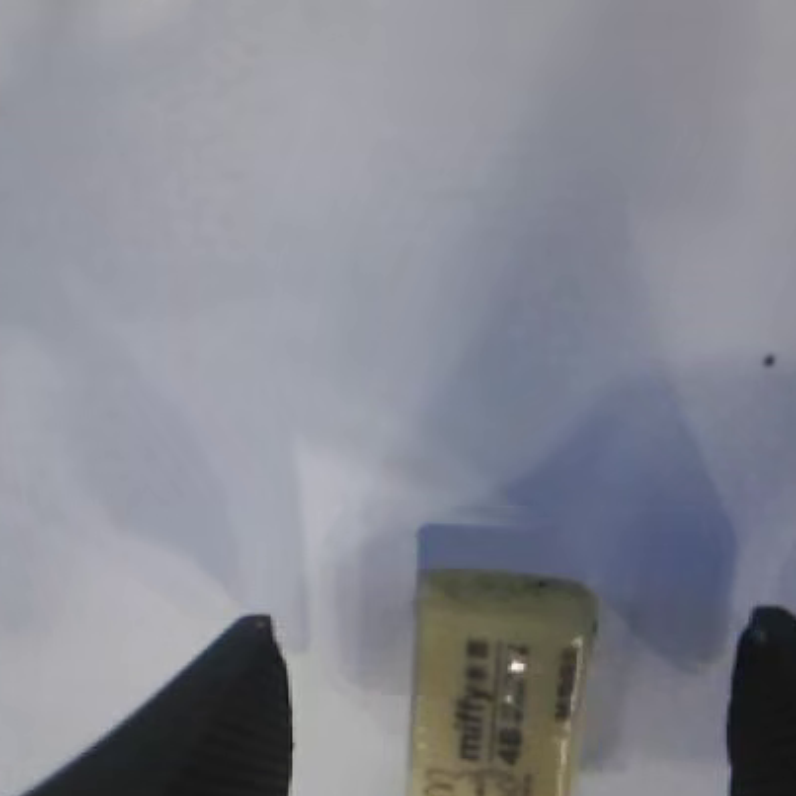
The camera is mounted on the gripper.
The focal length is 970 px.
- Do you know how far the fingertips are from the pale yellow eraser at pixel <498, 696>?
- 0.007 m
